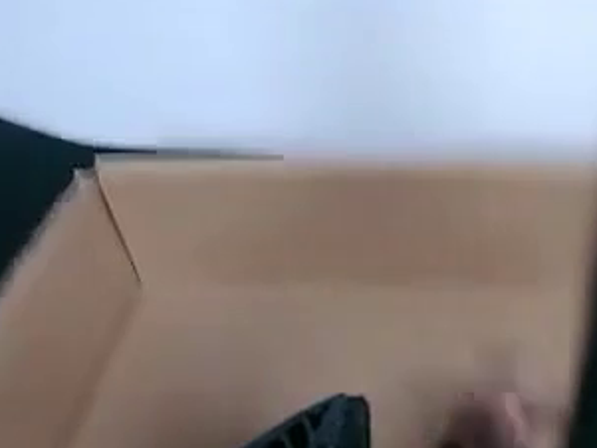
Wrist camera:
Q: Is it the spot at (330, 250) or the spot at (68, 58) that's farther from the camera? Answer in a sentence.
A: Between the spot at (68, 58) and the spot at (330, 250), the one that lies farther from the camera is the spot at (68, 58).
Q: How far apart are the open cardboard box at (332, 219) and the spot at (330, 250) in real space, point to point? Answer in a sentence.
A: The estimated distance from the spot at (330, 250) to the open cardboard box at (332, 219) is 1.0 cm.
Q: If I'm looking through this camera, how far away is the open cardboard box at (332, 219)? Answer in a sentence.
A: The distance from the camera to the open cardboard box at (332, 219) is 21.7 cm.
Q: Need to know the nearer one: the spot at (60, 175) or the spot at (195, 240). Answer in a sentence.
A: Of the spot at (60, 175) and the spot at (195, 240), nearest the camera position is the spot at (195, 240).
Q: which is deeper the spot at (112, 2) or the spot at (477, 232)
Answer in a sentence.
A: Ranking the spot at (112, 2) and the spot at (477, 232) by depth, the farther comes out as the spot at (112, 2).
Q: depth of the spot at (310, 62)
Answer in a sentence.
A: From the lens, the spot at (310, 62) is about 24.9 cm away.
